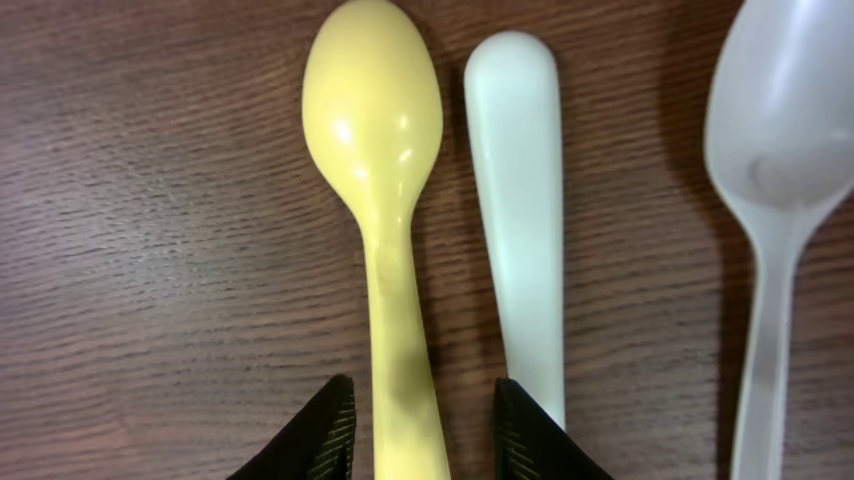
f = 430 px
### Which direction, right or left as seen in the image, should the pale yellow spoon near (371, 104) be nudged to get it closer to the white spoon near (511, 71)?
Right.

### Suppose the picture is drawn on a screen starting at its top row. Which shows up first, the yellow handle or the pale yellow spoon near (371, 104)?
The pale yellow spoon.

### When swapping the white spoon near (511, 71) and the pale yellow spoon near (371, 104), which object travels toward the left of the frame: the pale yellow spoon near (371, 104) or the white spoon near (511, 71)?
The white spoon.

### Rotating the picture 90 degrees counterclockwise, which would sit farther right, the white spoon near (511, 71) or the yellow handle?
The yellow handle.

